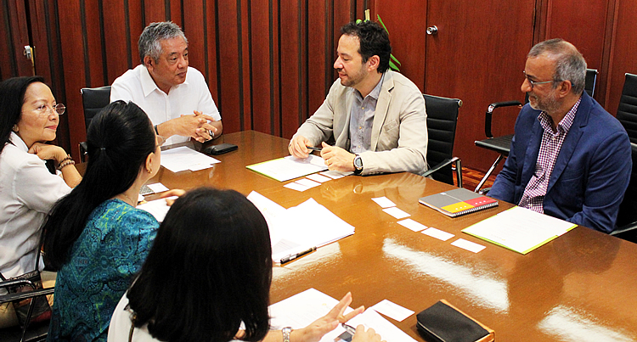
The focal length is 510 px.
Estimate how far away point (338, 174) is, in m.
2.523
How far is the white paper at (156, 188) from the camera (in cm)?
230.9
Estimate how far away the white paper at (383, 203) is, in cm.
214.6
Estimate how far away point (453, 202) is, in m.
2.090
